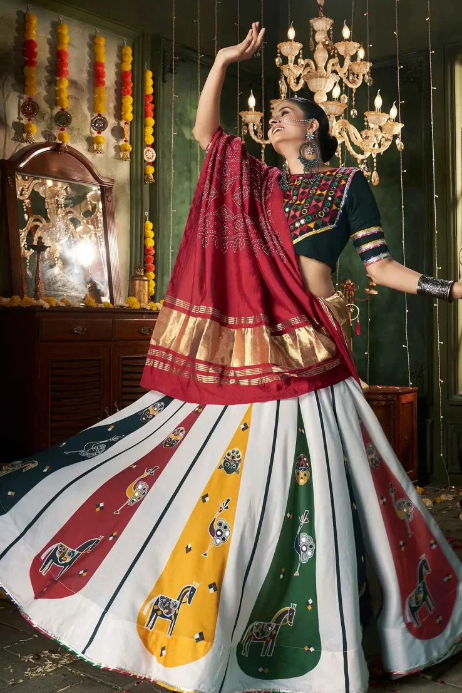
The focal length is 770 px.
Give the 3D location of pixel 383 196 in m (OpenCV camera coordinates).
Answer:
(1.10, -1.08, 5.58)

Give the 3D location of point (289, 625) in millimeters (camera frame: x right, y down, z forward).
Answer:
(149, 709, 1954)

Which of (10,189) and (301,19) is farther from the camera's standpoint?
(301,19)

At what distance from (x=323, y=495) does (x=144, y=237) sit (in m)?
3.43

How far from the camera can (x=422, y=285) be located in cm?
215

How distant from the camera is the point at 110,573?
6.43 ft

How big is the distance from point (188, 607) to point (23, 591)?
50 cm

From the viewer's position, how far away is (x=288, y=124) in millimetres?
2295

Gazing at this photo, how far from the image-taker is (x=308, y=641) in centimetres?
193

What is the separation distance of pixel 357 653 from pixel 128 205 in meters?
3.75

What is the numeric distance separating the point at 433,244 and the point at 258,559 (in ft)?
12.6

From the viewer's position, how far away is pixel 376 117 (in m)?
4.25

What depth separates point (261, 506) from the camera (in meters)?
1.98

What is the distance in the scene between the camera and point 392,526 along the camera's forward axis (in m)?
2.12

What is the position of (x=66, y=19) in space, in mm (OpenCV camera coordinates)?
(-1002, -1985, 4710)

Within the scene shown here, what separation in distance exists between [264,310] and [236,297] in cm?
9

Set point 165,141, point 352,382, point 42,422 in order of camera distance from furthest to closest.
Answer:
1. point 165,141
2. point 42,422
3. point 352,382

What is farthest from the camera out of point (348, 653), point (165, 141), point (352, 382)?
point (165, 141)

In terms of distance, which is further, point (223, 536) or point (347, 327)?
point (347, 327)

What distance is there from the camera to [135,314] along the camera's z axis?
14.6 feet

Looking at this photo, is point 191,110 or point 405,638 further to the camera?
point 191,110

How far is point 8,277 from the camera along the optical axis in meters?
4.35

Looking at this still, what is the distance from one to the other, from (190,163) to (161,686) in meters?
4.02
